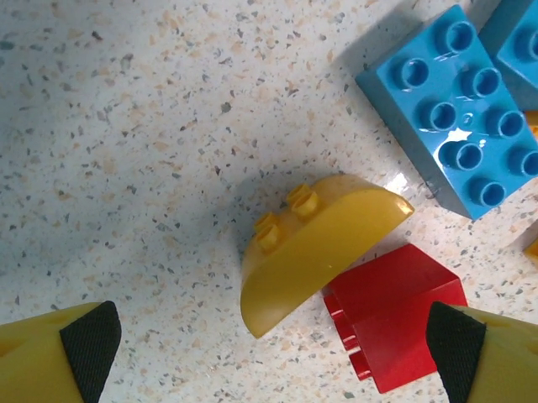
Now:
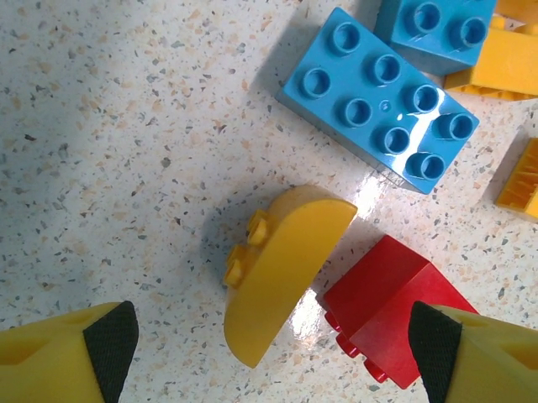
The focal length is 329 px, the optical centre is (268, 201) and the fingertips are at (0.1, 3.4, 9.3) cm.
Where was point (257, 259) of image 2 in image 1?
[297, 231]
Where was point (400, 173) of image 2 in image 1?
[457, 191]
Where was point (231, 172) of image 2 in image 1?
[287, 139]
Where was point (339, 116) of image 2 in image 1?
[420, 114]
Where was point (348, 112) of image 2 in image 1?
[433, 113]
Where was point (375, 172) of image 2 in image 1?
[424, 185]
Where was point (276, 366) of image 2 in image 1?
[264, 346]
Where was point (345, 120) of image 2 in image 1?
[427, 120]
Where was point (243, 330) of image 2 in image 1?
[260, 298]
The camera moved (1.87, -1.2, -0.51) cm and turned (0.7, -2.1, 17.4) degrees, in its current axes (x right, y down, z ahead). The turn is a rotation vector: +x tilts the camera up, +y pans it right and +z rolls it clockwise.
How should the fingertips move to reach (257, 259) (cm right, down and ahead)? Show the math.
In image 1: (297, 231)
Lens distortion: small
Without the rotation = (297, 231) rotated by (-0.7, 2.1, -17.4) degrees = (317, 223)
Parallax in x = 317 - 257 = 60 px
Pixels from centre = 317 - 268 = 49 px
Depth = (focal length · move right - pixels from centre · move ahead) / parallax = (329 · 1.87 - 49 · (-0.51)) / 60 = (615.23 - (-24.99)) / 60 = 640.22 / 60 = 10.7 cm
Right of the camera = (x - centre x) · depth / focal length = (257 - 268) · 10.7 / 329 = -0.4 cm
Down from the camera = (y - centre y) · depth / focal length = (259 - 201) · 10.7 / 329 = 1.9 cm
From the fingertips = (right, down, depth) - fingertips = (-0.4, 1.9, 10.7) - (0.1, 3.4, 9.3) = (-0.5, -1.5, 1.4) cm
Between the fingers? no
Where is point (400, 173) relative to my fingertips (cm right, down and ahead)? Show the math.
In image 1: (457, 191)
Lens distortion: small
Without the rotation = (457, 191) rotated by (-0.7, 2.1, -17.4) degrees = (462, 136)
Parallax in x = 462 - 400 = 62 px
Pixels from centre = 462 - 268 = 194 px
Depth = (focal length · move right - pixels from centre · move ahead) / parallax = (329 · 1.87 - 194 · (-0.51)) / 62 = (615.23 - (-98.94)) / 62 = 714.17 / 62 = 11.5 cm
Right of the camera = (x - centre x) · depth / focal length = (400 - 268) · 11.5 / 329 = 4.6 cm
Down from the camera = (y - centre y) · depth / focal length = (173 - 201) · 11.5 / 329 = -1.0 cm
From the fingertips = (right, down, depth) - fingertips = (4.6, -1.0, 11.5) - (0.1, 3.4, 9.3) = (4.5, -4.4, 2.2) cm
Between the fingers? no
